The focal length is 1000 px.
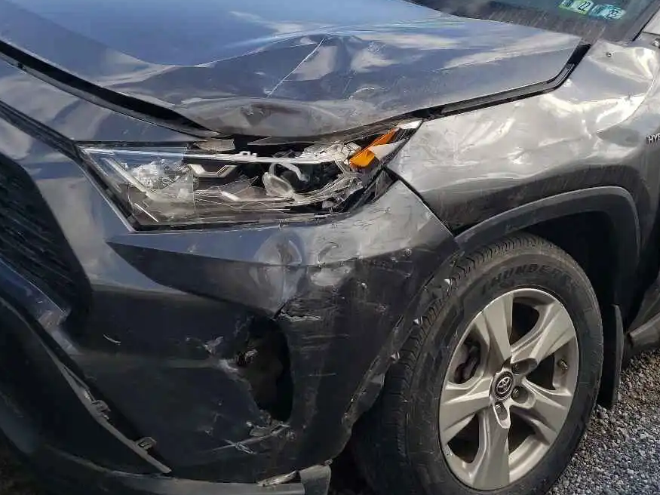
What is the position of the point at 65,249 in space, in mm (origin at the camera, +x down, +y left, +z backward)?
(3, 539, -2109)

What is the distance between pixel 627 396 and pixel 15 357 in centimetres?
221

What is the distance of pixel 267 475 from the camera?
229 centimetres

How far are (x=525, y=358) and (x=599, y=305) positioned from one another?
0.38m

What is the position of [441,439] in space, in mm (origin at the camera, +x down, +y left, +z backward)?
(484, -282, -2523)

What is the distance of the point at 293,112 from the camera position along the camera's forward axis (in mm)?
2168

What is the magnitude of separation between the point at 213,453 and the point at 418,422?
52cm

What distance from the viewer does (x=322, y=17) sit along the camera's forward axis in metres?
2.67

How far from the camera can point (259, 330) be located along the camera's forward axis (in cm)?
216

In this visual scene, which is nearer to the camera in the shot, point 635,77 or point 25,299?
point 25,299

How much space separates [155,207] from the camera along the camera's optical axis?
6.93ft

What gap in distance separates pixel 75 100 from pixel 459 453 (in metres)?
1.34

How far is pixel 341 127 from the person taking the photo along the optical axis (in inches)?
85.4

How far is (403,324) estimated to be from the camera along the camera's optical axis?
7.49 ft

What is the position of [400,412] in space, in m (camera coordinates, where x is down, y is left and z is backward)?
(0.40, -0.17, -2.41)

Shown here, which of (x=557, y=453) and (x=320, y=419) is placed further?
(x=557, y=453)

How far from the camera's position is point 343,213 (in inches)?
84.9

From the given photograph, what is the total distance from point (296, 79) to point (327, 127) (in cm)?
17

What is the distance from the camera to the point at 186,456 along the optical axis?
7.26 feet

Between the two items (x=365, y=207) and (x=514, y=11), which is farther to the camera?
(x=514, y=11)

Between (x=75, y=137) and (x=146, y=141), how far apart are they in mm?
158
